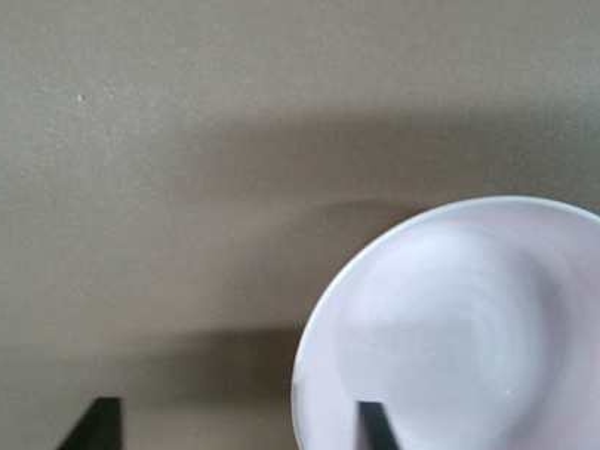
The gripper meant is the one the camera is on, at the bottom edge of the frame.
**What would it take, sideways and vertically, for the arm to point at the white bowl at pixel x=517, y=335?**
Right 9.8cm, then up 2.1cm

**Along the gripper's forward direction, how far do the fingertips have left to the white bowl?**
Roughly 4.4cm

